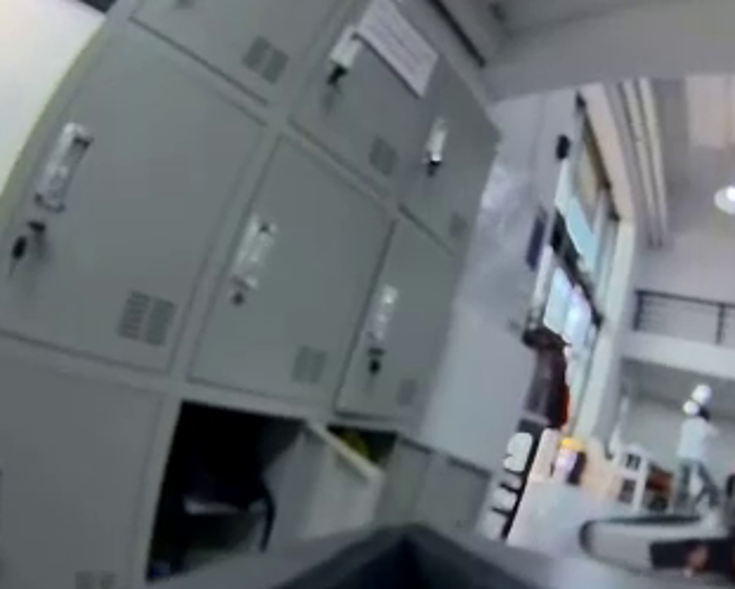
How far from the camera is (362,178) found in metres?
0.699

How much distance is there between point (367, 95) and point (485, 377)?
0.785 metres

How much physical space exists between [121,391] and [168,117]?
38.4cm

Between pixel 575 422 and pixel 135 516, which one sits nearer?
pixel 135 516

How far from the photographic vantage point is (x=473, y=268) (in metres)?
1.131

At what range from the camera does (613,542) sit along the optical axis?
16.3 centimetres

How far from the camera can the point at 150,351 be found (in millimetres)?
464

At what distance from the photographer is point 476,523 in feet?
2.209

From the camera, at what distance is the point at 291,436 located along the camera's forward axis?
0.670 m

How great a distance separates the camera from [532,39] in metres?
1.532

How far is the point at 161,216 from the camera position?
1.531 ft

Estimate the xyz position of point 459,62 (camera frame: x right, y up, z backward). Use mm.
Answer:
(411, 1112, -1546)

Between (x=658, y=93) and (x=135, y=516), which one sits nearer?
(x=135, y=516)

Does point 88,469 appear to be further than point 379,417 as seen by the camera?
No

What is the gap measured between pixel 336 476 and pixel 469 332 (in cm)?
54.5

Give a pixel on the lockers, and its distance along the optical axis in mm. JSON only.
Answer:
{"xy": [258, 242], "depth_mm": 567}

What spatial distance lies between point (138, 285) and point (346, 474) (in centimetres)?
41.5

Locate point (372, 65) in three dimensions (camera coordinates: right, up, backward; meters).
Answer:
(0.003, 0.472, -0.687)
